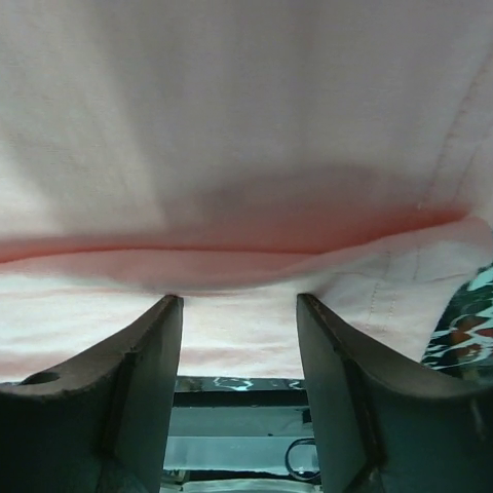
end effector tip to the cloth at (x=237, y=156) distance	6.5cm
